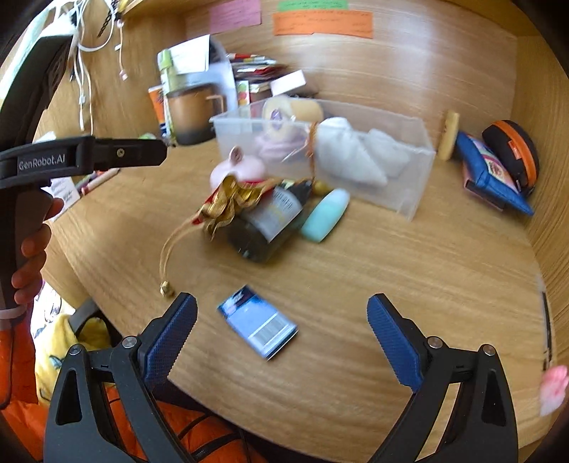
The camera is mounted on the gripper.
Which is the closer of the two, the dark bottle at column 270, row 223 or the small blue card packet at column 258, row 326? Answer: The small blue card packet.
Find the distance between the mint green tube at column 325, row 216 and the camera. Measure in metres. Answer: About 0.189 metres.
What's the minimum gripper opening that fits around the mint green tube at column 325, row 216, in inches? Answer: About 1.0 inches.
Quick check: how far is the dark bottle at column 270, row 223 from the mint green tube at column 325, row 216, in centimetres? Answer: About 6.2 centimetres.
